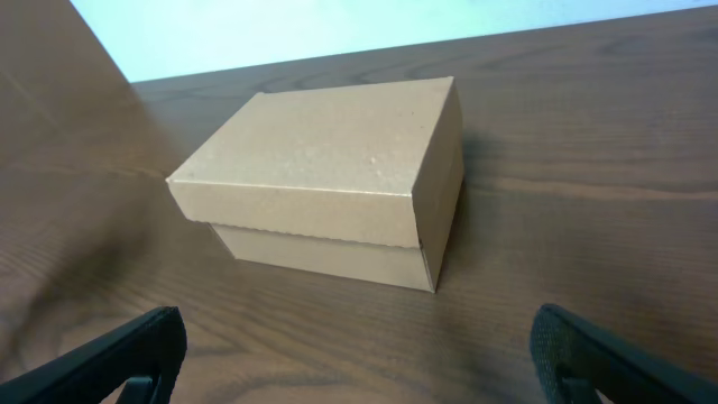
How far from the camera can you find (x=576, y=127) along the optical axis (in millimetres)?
346

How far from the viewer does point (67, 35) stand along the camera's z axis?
0.834 m

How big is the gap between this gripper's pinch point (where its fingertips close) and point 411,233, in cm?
12.0

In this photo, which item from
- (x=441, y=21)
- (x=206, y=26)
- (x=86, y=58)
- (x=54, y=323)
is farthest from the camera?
(x=86, y=58)

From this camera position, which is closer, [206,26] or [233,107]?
[233,107]

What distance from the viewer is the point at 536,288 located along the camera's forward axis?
0.795 feet

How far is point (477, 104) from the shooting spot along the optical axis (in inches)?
16.56

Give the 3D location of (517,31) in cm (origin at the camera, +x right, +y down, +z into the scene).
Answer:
(23.7, -24.6, 52.8)

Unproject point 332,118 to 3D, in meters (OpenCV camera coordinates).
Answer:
(-0.018, -0.063, 0.279)

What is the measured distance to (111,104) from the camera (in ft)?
2.742

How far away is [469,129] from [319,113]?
0.181 m

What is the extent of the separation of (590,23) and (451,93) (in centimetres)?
36.2

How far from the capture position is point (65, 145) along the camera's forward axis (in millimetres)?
723

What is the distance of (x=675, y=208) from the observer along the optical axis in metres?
0.256

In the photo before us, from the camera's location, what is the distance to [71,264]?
0.415m

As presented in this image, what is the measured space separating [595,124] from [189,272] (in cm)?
41.3

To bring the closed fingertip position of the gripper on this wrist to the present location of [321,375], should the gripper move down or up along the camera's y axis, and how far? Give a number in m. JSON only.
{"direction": "down", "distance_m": 0.081}

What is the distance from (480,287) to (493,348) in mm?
43

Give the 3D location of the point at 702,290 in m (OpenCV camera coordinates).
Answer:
(0.205, 0.053, 0.213)

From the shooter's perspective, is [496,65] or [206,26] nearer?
[496,65]

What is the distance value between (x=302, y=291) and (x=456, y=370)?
5.21 inches

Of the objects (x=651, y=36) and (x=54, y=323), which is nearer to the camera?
(x=54, y=323)

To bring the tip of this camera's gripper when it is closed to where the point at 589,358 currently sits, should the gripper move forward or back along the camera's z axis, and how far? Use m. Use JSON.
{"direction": "back", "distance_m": 0.023}

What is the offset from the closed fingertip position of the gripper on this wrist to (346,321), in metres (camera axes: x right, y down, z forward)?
(-0.007, 0.053, 0.170)

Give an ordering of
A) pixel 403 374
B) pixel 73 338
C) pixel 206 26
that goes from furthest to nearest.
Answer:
pixel 206 26 → pixel 73 338 → pixel 403 374

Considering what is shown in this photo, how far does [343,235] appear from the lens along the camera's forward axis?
0.233 metres

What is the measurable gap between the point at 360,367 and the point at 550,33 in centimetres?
50.4
